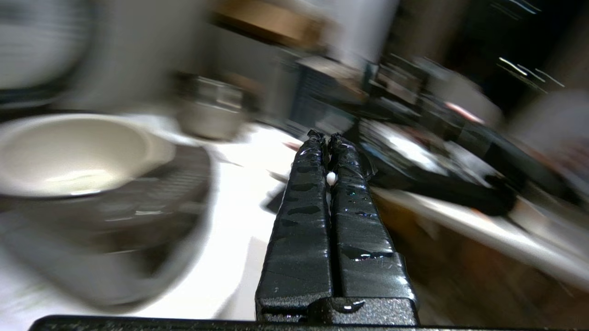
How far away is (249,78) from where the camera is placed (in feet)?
3.58

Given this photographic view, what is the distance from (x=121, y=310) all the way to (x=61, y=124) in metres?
0.34

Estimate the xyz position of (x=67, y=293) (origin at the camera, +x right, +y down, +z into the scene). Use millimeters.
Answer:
(-315, 168, 412)

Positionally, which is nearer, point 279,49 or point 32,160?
point 32,160

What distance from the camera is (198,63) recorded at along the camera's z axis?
105.8cm

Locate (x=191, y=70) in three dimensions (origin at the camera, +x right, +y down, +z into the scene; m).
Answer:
(-0.364, -0.353, 1.042)

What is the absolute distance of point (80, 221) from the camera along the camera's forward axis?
360mm

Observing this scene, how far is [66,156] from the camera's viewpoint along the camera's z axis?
53.2 cm

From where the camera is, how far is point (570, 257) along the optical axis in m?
0.76

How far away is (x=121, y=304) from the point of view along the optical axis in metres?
0.40

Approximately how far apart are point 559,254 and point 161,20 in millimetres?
1237

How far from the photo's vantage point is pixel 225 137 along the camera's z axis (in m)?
0.92

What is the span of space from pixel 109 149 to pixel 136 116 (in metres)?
0.37

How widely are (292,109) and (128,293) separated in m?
0.80

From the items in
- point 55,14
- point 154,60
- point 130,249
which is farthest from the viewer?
point 154,60

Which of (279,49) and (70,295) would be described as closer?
(70,295)

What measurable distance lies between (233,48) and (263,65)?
140 mm

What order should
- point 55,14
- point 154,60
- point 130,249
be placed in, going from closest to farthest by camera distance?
point 130,249 → point 55,14 → point 154,60

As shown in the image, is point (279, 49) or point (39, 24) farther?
point (279, 49)

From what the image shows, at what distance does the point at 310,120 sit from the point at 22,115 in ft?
2.48

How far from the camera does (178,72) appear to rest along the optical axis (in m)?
1.00

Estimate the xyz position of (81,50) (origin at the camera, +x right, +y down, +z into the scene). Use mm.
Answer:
(-362, -204, 502)

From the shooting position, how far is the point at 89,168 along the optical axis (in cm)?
56.5
